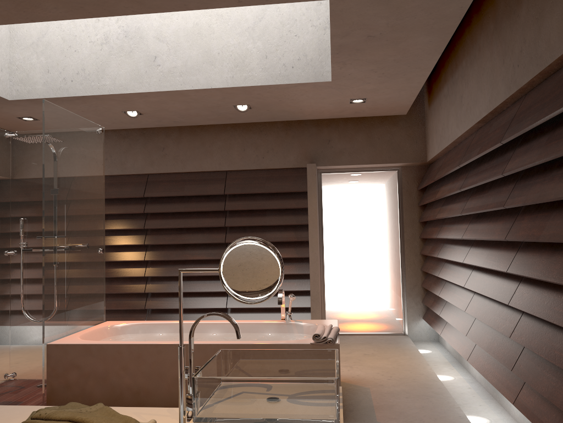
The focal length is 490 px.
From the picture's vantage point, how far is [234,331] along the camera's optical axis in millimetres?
4004

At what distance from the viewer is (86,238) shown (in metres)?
3.95

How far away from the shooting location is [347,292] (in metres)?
5.87

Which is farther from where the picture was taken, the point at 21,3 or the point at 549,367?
the point at 21,3

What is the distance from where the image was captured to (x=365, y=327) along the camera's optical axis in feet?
19.1

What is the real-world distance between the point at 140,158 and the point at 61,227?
8.08 feet

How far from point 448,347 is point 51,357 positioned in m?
3.85

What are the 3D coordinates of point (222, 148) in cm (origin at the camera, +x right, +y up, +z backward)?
(-71, 75, -583)

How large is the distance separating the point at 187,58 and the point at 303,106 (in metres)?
1.26

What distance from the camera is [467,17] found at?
376cm

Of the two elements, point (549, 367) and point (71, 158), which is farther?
point (71, 158)

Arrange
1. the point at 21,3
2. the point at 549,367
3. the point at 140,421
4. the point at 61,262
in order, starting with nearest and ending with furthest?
the point at 140,421
the point at 549,367
the point at 21,3
the point at 61,262

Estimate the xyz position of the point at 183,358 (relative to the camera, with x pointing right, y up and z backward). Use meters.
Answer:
(-0.28, -0.42, -1.38)

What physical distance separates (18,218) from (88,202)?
0.86 meters

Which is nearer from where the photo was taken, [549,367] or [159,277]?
[549,367]

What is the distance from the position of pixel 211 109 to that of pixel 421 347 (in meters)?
3.44

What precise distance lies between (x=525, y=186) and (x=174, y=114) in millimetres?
3569

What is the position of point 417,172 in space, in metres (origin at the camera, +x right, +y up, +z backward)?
(1.62, 0.46, -5.82)

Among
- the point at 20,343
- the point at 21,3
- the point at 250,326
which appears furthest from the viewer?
the point at 20,343

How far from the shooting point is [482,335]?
3479mm

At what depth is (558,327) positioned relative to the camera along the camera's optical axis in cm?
237

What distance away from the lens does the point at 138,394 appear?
10.7 ft

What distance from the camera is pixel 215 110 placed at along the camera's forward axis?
4994 mm
